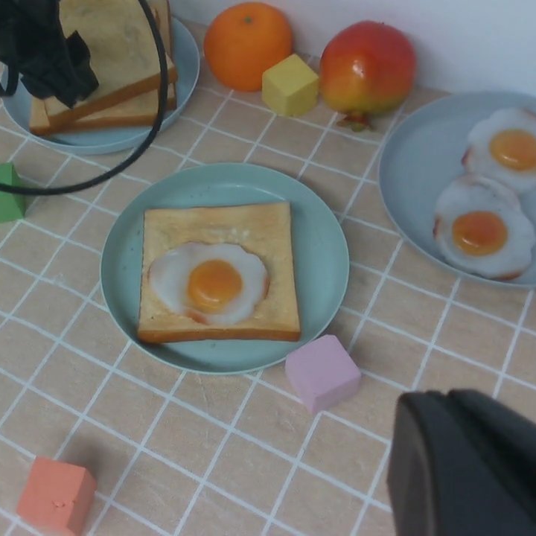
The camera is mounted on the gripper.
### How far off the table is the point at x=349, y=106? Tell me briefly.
It's 33 millimeters up.

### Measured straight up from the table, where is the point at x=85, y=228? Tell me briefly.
It's 0 millimeters up.

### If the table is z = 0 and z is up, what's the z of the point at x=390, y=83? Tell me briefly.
Its height is 55 millimeters.

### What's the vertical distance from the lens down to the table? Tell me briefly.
The camera is at 450 millimeters.

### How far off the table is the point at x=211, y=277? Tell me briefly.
It's 37 millimeters up.

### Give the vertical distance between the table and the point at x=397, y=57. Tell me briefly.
It's 67 millimeters up.

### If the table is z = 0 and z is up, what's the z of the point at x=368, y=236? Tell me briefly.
Its height is 0 millimeters.

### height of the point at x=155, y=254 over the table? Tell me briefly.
It's 18 millimeters up.

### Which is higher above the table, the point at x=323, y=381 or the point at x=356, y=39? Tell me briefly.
The point at x=356, y=39 is higher.

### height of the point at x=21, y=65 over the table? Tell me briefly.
Its height is 126 millimeters.

